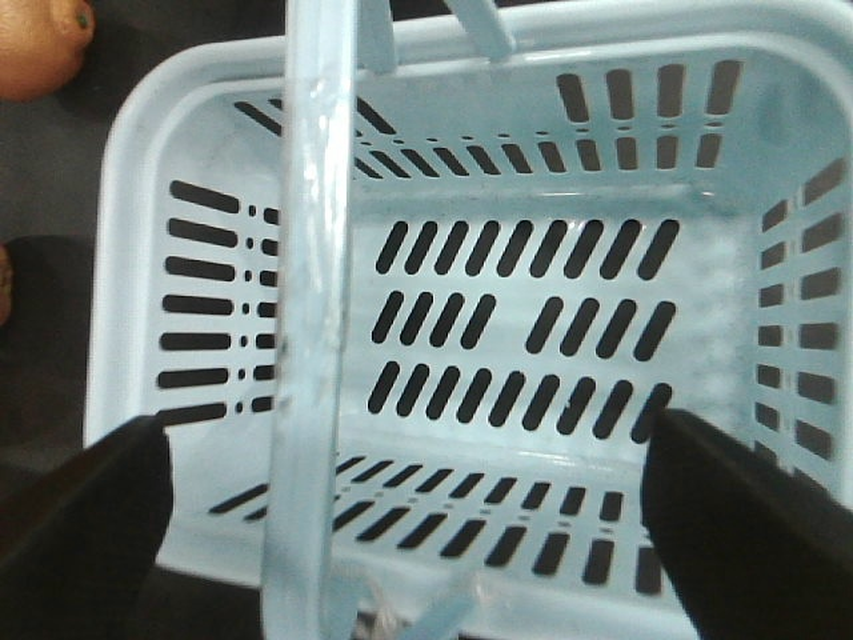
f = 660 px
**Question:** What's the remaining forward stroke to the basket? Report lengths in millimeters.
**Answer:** 217

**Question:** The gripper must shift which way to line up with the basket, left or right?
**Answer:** right

